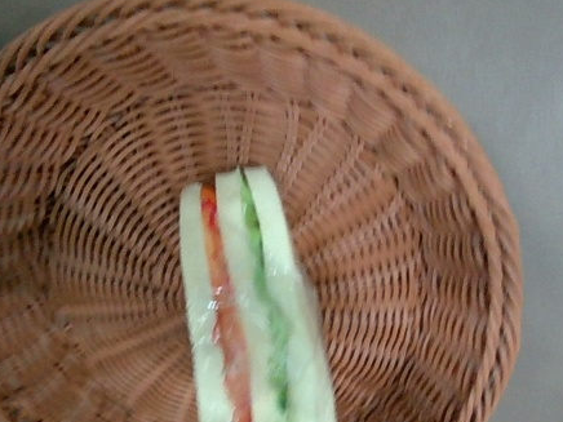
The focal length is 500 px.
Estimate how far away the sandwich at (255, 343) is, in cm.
20.6
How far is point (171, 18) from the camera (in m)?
0.193
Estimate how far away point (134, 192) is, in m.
0.264
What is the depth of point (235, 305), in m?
0.211
